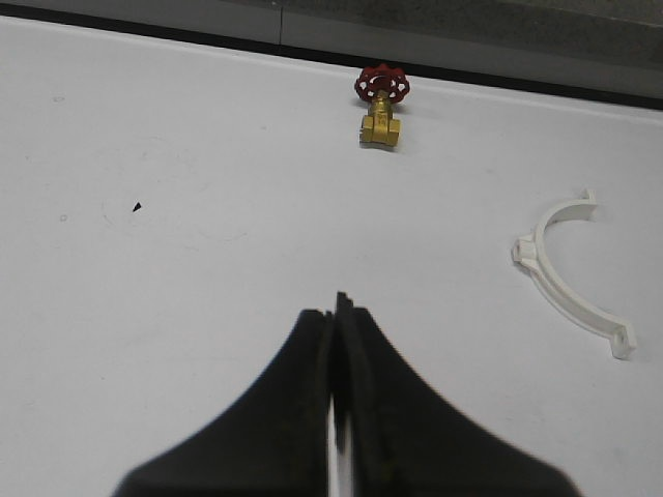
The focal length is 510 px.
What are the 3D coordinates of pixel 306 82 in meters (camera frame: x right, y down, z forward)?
(-0.027, -0.147, 0.521)

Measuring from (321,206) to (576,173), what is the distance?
0.823 ft

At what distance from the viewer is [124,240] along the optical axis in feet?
1.228

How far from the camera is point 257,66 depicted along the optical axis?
1.730 feet

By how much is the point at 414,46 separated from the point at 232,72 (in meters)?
0.191

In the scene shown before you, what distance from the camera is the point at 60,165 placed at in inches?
16.18

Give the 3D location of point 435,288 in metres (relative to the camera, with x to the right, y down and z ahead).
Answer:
(0.078, 0.047, 0.382)

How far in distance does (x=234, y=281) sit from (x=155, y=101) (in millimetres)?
211

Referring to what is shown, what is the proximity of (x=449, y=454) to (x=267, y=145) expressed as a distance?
1.353 feet

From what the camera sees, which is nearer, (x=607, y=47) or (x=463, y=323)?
(x=463, y=323)

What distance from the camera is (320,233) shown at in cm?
40.2

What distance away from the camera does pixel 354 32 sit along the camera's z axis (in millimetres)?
528

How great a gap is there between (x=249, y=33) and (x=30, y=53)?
0.695 feet

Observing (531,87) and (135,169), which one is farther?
(531,87)

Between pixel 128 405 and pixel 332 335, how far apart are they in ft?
0.790

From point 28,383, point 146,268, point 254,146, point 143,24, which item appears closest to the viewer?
point 28,383

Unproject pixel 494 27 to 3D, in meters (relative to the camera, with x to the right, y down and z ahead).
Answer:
(0.158, -0.194, 0.500)

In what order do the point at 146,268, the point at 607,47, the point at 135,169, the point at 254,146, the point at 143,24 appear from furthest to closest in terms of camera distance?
the point at 143,24 → the point at 607,47 → the point at 254,146 → the point at 135,169 → the point at 146,268

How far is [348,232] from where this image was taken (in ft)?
1.332

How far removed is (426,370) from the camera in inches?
13.39

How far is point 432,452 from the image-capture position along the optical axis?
6.4cm

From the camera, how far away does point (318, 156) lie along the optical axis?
0.456 meters

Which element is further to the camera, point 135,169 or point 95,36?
point 95,36
